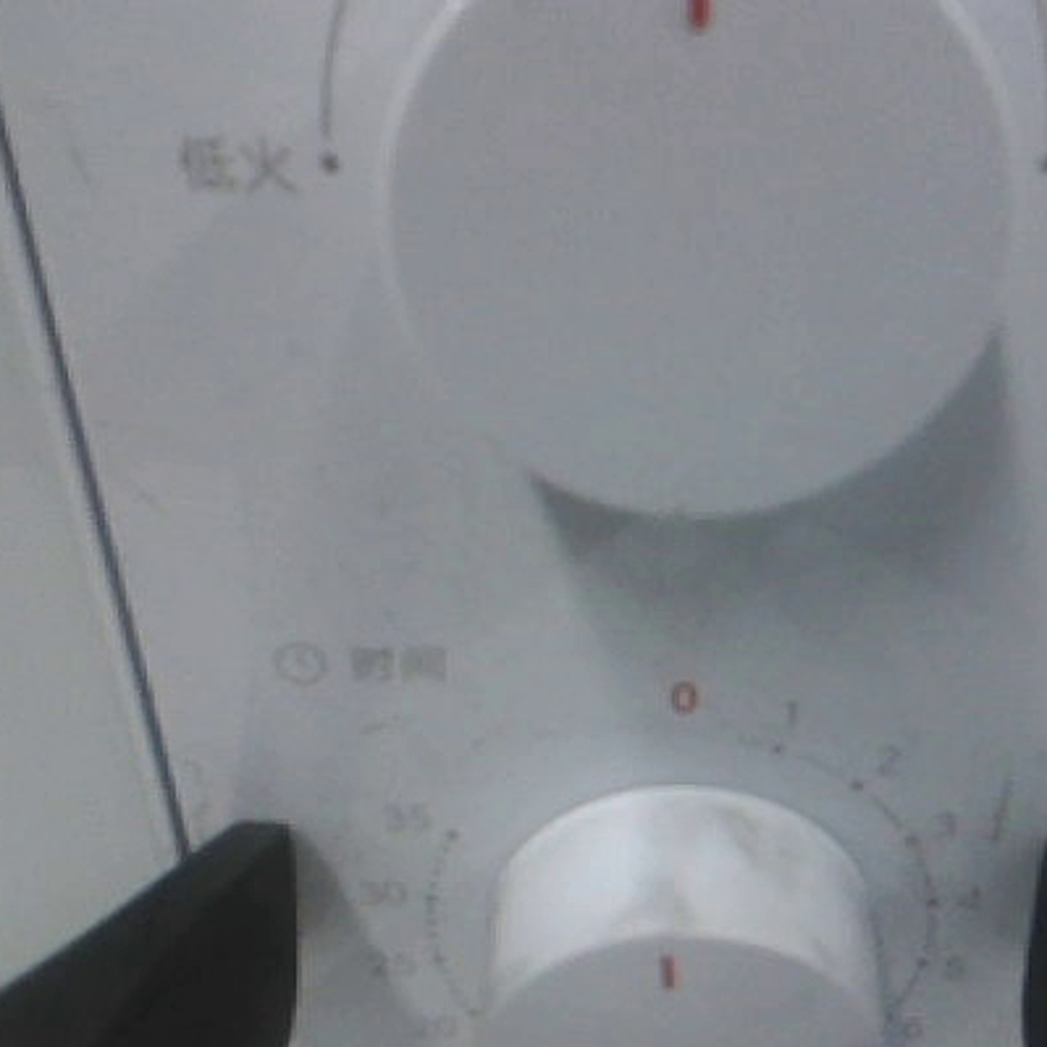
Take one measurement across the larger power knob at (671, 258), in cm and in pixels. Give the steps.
Physical size ≈ 3.5 cm
Edges: (394, 258), (1003, 258)
Apparent size = 1003 - 394 = 609 px
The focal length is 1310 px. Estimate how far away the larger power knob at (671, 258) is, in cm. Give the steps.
Distance = focal length × physical size / apparent size = 1310 × 3.5 / 609 = 7.5 cm
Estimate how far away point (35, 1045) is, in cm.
7.7
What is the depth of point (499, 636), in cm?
10.9
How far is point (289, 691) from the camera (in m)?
0.112
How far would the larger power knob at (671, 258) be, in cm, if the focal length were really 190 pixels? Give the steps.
Distance = focal length × physical size / apparent size = 190 × 3.5 / 609 = 1.1 cm
